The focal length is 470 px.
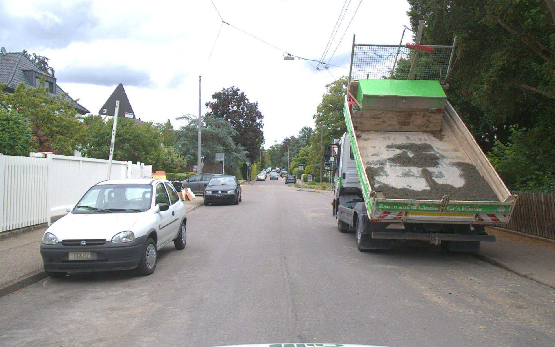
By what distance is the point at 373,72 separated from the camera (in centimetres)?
1083

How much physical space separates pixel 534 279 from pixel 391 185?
109 inches

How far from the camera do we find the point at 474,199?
27.5ft

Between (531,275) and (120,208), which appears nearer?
(531,275)

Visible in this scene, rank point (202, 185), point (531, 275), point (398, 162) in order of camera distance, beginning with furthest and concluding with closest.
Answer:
point (202, 185)
point (398, 162)
point (531, 275)

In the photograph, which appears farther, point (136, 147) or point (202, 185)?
point (202, 185)

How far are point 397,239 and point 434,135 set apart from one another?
2.69 meters

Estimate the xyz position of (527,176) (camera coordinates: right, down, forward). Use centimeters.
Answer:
(702, 17, 1332)

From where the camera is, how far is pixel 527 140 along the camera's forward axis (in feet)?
38.1

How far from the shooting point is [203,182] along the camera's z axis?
101ft

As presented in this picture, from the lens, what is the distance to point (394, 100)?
10321mm

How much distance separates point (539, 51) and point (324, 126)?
64475 millimetres

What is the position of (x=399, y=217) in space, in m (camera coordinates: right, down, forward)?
(2.01, 0.77, 8.00)

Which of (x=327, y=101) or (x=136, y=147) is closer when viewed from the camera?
(x=136, y=147)

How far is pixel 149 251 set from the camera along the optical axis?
715cm

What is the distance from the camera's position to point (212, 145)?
70.6m

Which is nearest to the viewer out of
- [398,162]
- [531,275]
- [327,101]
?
[531,275]

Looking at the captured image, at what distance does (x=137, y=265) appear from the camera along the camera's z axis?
683 centimetres

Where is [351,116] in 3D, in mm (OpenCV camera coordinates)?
(1552, -1143, 10371)

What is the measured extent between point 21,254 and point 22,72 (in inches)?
1614

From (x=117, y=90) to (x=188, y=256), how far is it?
4.26 meters

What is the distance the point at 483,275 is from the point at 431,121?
163 inches

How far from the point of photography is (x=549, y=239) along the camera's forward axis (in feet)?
33.1
